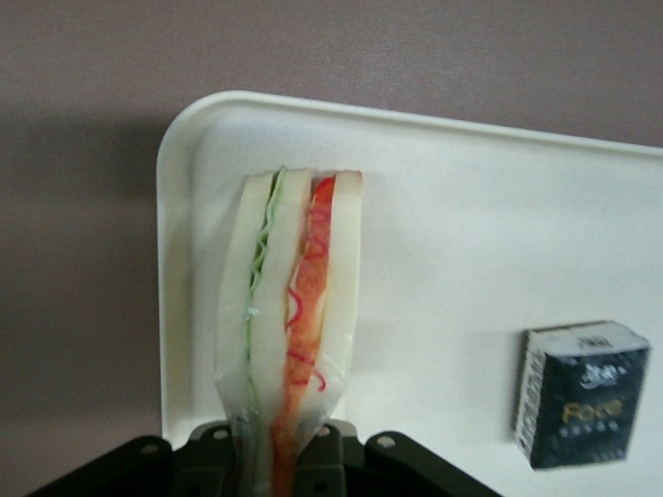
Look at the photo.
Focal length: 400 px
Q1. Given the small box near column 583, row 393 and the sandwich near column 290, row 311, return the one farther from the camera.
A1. small box

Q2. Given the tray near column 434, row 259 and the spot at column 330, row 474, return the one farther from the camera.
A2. tray near column 434, row 259

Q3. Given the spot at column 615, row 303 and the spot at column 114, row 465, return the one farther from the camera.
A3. spot at column 615, row 303

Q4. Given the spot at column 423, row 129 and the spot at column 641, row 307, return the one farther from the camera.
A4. spot at column 641, row 307

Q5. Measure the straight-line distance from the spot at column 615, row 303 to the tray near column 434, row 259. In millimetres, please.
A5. 108

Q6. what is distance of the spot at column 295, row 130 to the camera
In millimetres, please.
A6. 174

